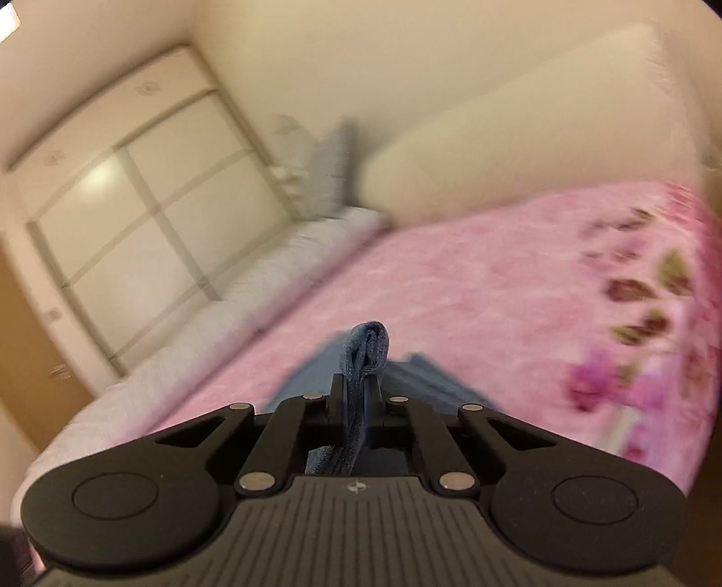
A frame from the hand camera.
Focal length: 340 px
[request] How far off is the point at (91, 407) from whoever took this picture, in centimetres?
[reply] 102.6cm
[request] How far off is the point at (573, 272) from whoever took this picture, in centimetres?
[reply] 34.3cm
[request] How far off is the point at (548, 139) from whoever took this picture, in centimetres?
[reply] 51.3cm
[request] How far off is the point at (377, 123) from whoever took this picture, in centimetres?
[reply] 111.1cm
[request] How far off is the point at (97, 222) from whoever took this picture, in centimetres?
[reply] 173.0cm
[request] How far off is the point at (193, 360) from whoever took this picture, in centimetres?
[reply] 91.8cm
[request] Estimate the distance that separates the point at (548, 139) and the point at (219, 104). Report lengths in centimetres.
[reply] 234.9cm
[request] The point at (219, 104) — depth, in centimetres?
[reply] 199.9cm
